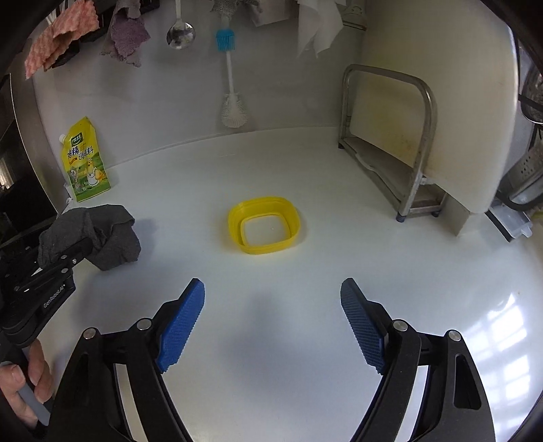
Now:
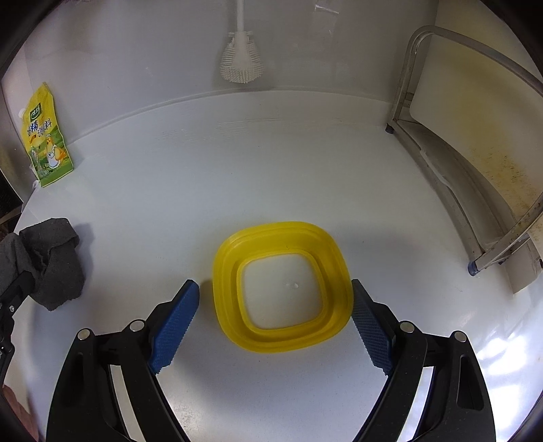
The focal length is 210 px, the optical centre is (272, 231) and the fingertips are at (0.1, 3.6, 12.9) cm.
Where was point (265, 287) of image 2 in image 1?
[256, 230]
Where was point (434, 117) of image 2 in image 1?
[362, 129]
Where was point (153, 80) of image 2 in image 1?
[174, 126]
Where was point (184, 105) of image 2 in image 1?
[196, 144]
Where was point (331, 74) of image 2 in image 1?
[294, 115]
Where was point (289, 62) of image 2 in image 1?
[265, 111]
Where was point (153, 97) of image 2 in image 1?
[173, 137]
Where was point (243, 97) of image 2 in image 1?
[236, 136]
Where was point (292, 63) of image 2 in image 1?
[267, 111]
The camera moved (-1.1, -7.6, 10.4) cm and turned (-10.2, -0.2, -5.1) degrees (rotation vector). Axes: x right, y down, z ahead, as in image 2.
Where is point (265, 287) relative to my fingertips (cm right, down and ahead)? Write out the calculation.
In image 1: (256, 230)
Lens distortion: small
With the camera's turn undone = (256, 230) rotated by (10.2, 0.2, 5.1) degrees = (258, 191)
Disparity in y = 191 − 287 = -96 px
Pixels from centre = 191 − 231 = -40 px
Depth = (focal length × move down − pixels from centre × move ahead) ÷ disparity = (210 × (-7.6) − (-40) × 10.4) ÷ (-96) = (-1596 − (-416)) ÷ (-96) = -1180 ÷ (-96) = 12.3 cm
Right of the camera = (x − centre x) × depth ÷ focal length = (265 − 272) × 12.3 ÷ 210 = -0.4 cm
Down from the camera = (y − centre y) × depth ÷ focal length = (287 − 231) × 12.3 ÷ 210 = 3.3 cm
From the fingertips = (right, down, depth) − fingertips = (-0.4, 3.3, 12.3) − (0.1, 3.6, 12.9) = (-0.5, -0.3, -0.6) cm
Between the fingers? yes
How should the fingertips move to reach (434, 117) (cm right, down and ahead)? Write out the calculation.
In image 1: (362, 129)
Lens distortion: too large to triangulate
Depth by eye ≈ 14.6 cm
Right of the camera ≈ 17.2 cm
Down from the camera ≈ -12.1 cm
From the fingertips = (right, down, depth) − fingertips = (17.2, -12.1, 14.6) − (0.1, 3.6, 12.9) = (17.1, -15.7, 1.7) cm
Between the fingers? no
